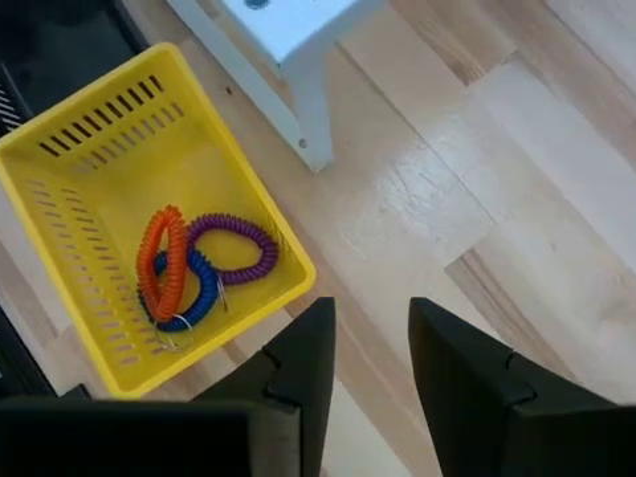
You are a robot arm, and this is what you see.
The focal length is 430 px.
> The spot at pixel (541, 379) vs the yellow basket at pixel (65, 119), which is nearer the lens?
spot at pixel (541, 379)
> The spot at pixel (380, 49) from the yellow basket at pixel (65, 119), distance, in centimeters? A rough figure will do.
19
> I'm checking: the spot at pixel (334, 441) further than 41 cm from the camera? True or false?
False.
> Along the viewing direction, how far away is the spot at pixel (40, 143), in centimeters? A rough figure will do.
24
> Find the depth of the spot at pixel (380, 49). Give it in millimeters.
283
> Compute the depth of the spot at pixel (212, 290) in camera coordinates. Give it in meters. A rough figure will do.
0.25
